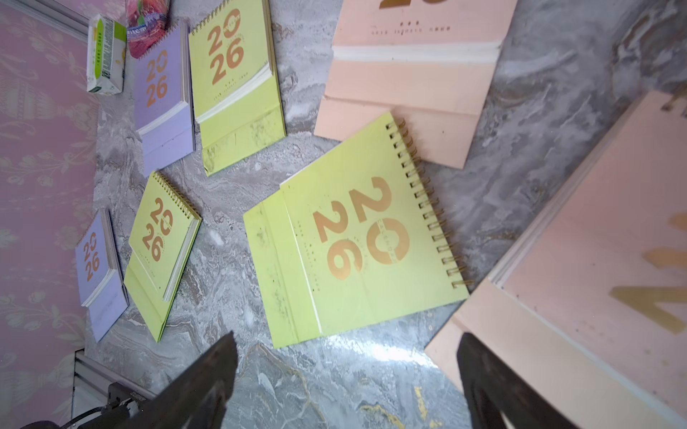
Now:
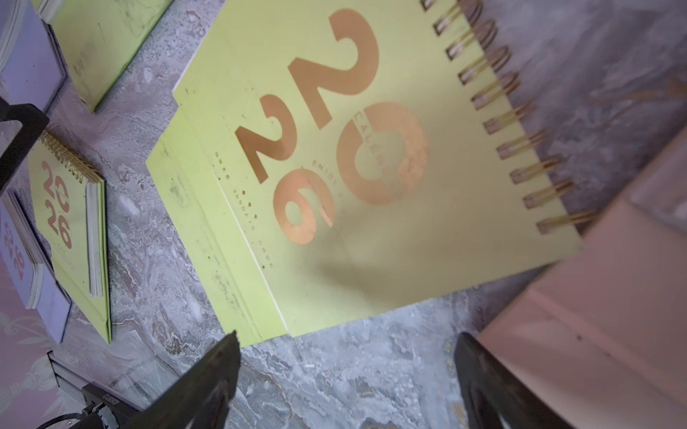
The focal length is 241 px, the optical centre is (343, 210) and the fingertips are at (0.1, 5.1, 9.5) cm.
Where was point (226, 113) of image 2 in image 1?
[310, 203]
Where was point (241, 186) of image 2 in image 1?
[309, 242]
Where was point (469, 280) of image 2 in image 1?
[422, 307]
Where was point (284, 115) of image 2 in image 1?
[342, 212]
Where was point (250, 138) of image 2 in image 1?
[321, 218]
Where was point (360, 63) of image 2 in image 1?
[383, 199]
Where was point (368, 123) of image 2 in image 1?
[383, 225]
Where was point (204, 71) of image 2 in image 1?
[301, 180]
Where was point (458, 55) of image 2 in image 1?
[423, 207]
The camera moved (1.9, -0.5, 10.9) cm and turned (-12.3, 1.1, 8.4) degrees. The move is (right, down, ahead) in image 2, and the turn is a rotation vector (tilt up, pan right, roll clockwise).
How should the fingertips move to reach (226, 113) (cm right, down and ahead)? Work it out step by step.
Match in image 1: (310, 203)
Lens distortion: small
With the camera's turn undone = (310, 203) rotated by (12.3, -1.1, -8.4) degrees = (300, 156)
Parallax in x = 300 - 226 = 74 px
Pixels from centre = 300 - 343 = -43 px
Depth = (focal length · move right - pixels from centre · move ahead) / parallax = (241 · 1.9 - (-43) · 10.9) / 74 = (457.9 - (-468.7)) / 74 = 926.6 / 74 = 12.5 cm
Right of the camera ≈ -6.1 cm
Down from the camera ≈ -4.7 cm
Offset = (right, down, depth) - fingertips = (-6.1, -4.7, 12.5) - (0.1, 5.1, 9.5) = (-6.2, -9.8, 3.0) cm
If I closed now, would that point be between the fingertips? no
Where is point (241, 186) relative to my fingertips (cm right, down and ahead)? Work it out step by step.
Match in image 1: (309, 242)
Lens distortion: small
With the camera's turn undone = (309, 242) rotated by (12.3, -1.1, -8.4) degrees = (306, 195)
Parallax in x = 306 - 241 = 65 px
Pixels from centre = 306 - 343 = -37 px
Depth = (focal length · move right - pixels from centre · move ahead) / parallax = (241 · 1.9 - (-37) · 10.9) / 65 = (457.9 - (-403.3)) / 65 = 861.2 / 65 = 13.2 cm
Right of the camera = (x - centre x) · depth / focal length = (241 - 343) · 13.2 / 241 = -5.6 cm
Down from the camera = (y - centre y) · depth / focal length = (186 - 210) · 13.2 / 241 = -1.3 cm
Offset = (right, down, depth) - fingertips = (-5.6, -1.3, 13.2) - (0.1, 5.1, 9.5) = (-5.7, -6.4, 3.7) cm
If I closed now, would that point be between the fingertips? no
